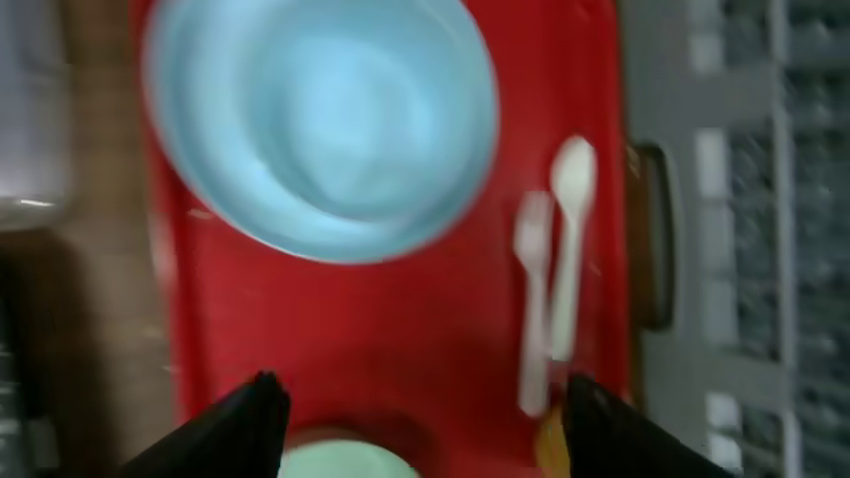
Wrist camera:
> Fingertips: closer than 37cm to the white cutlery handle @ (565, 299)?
yes
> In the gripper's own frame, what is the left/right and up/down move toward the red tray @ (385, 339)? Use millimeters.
24mm to the left and 102mm down
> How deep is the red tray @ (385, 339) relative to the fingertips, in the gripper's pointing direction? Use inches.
about 5.7in
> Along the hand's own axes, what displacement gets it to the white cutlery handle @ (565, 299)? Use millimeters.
100mm to the right, 101mm down and 188mm forward
